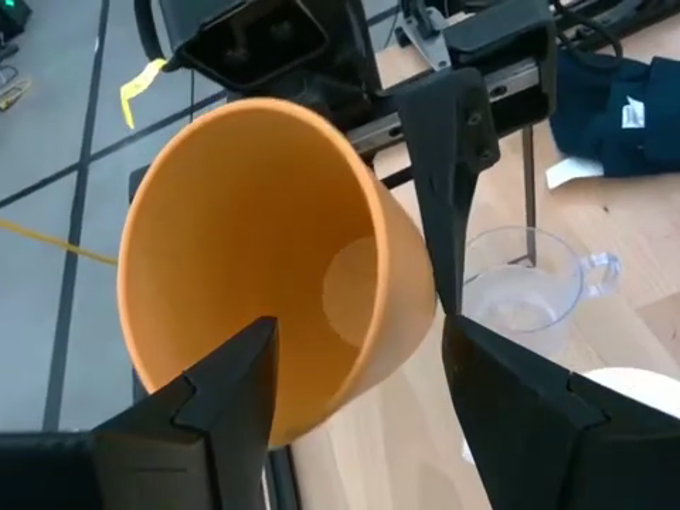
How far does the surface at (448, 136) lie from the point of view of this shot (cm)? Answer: about 16.0cm
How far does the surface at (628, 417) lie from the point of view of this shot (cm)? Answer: about 6.2cm
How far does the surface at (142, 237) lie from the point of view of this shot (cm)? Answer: about 11.4cm
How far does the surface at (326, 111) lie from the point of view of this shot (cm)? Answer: about 18.7cm
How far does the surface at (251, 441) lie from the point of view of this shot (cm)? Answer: about 7.9cm
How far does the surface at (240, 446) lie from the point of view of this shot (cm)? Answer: about 7.2cm
